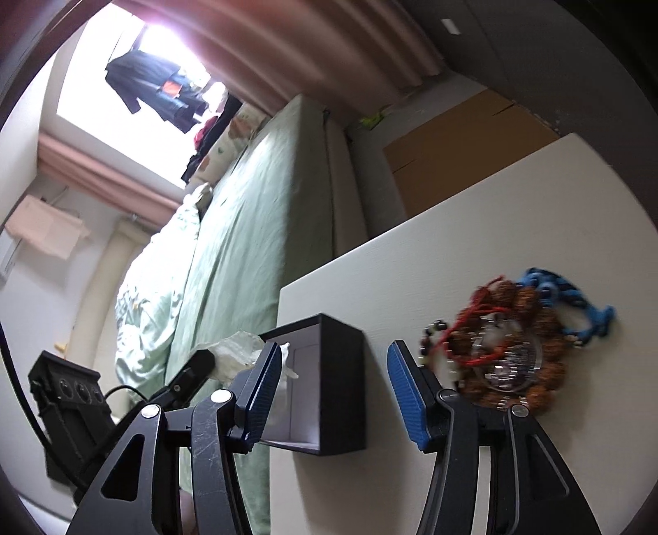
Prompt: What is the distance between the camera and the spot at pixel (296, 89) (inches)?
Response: about 44.7 inches

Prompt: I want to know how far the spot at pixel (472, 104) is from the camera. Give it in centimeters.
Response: about 80.6 centimeters

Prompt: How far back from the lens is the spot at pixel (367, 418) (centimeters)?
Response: about 19.9 centimeters

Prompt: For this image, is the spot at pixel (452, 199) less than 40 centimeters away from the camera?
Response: yes

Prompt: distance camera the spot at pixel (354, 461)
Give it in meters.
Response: about 0.186 meters

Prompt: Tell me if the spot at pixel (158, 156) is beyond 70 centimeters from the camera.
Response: yes

